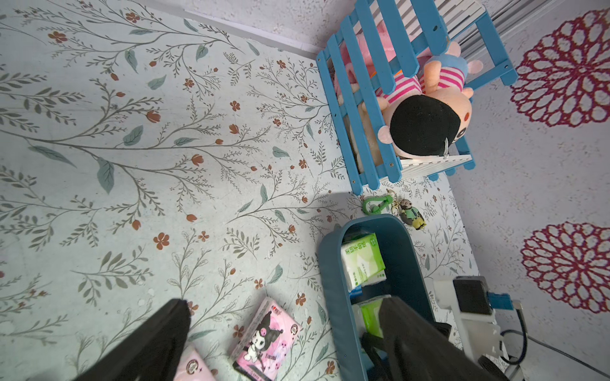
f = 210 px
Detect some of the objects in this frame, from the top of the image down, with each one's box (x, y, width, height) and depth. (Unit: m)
blue wooden crate: [317, 0, 201, 195], 0.316 m
plush doll: [334, 21, 62, 75], 0.375 m
plush doll: [378, 43, 104, 116], 0.331 m
green keychain: [362, 195, 31, 20], 0.458 m
small toy figurine: [400, 199, 26, 31], 0.464 m
blue plastic bin: [318, 214, 116, 167], 0.372 m
green tissue pack: [341, 233, 44, 58], 0.305 m
pink tissue pack: [231, 297, 71, 84], 0.238 m

